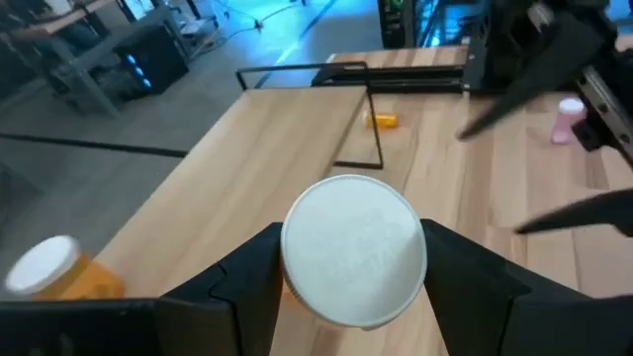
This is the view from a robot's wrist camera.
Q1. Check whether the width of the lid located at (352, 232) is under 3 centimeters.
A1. nope

